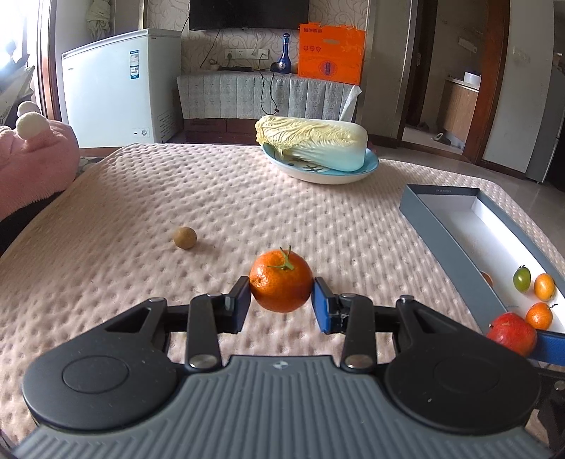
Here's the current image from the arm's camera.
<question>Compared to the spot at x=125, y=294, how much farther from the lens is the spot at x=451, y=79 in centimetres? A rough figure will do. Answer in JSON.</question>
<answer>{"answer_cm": 229}</answer>
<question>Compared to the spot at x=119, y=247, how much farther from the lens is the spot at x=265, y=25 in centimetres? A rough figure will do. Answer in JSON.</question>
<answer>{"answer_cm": 130}</answer>
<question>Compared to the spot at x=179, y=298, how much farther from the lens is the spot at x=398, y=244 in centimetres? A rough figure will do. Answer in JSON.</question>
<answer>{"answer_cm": 8}</answer>
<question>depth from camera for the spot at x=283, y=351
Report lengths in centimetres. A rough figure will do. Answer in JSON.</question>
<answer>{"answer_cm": 19}</answer>
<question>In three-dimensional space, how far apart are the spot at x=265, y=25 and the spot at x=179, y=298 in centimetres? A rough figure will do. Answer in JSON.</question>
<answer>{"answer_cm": 203}</answer>
